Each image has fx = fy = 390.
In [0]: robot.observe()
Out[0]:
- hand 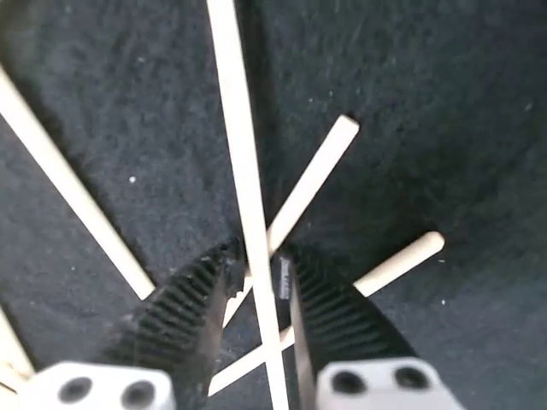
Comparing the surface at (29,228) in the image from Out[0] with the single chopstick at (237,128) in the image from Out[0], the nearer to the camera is the single chopstick at (237,128) in the image from Out[0].
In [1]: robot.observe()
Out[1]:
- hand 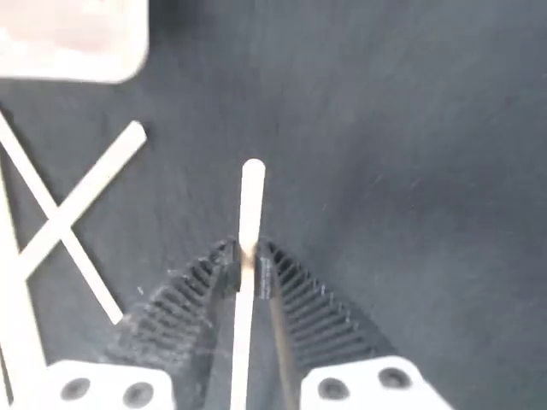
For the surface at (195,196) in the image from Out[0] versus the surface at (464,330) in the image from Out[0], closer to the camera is the surface at (195,196) in the image from Out[0].
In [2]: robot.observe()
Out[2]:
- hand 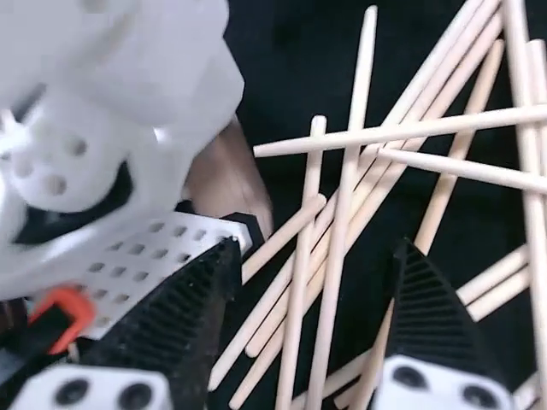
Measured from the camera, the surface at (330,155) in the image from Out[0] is 4 in away.
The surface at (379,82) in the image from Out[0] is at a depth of 3 in.
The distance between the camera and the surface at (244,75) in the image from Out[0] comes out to 3 in.
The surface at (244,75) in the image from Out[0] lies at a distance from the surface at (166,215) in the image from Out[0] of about 2 in.
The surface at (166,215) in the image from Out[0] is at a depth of 5 in.
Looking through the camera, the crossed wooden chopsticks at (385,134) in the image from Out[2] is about 6 in away.
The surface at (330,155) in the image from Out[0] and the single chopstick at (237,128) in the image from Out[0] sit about 1 in from each other.
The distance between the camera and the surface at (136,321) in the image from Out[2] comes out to 4 in.
